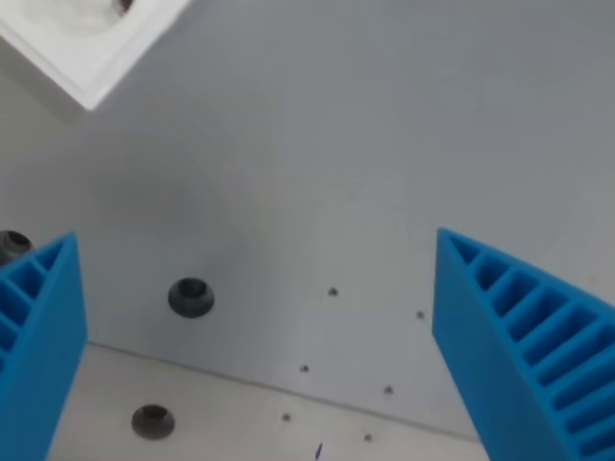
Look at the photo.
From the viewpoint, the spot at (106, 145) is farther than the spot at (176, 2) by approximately 6 centimetres.
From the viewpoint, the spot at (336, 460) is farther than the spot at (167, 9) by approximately 13 centimetres.
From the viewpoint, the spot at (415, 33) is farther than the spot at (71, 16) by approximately 5 centimetres.
